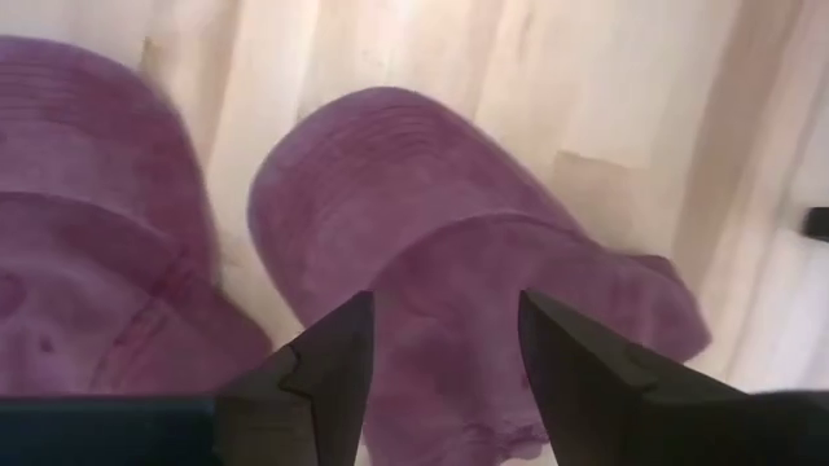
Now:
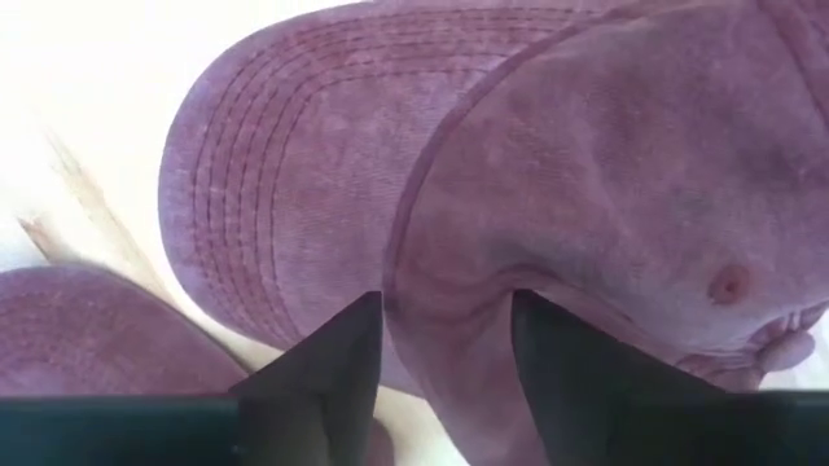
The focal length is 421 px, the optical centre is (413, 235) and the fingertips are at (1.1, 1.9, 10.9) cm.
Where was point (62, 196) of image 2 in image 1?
[193, 55]
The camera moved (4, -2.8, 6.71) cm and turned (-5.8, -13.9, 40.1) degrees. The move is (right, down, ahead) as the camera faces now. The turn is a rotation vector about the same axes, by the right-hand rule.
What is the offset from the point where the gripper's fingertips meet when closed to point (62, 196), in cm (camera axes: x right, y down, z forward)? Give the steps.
Same point in image 1: (193, 55)
Lens distortion: small
Without the rotation = (193, 55) rotated by (5.8, 13.9, -40.1) degrees = (230, 169)
Disparity in x = 230 − 62 = 168 px
Pixels from centre = 230 − 413 = -183 px
Depth = (focal length × move right − pixels from centre × move ahead) / disparity = (421 × 4 − (-183) × 6.71) / 168 = (1684 − (-1227.93)) / 168 = 2911.93 / 168 = 17.3 cm
Right of the camera ≈ -14.6 cm
Down from the camera ≈ -1.6 cm
Offset = (right, down, depth) − fingertips = (-14.6, -1.6, 17.3) − (1.1, 1.9, 10.9) = (-15.7, -3.5, 6.4) cm
Between the fingers? no
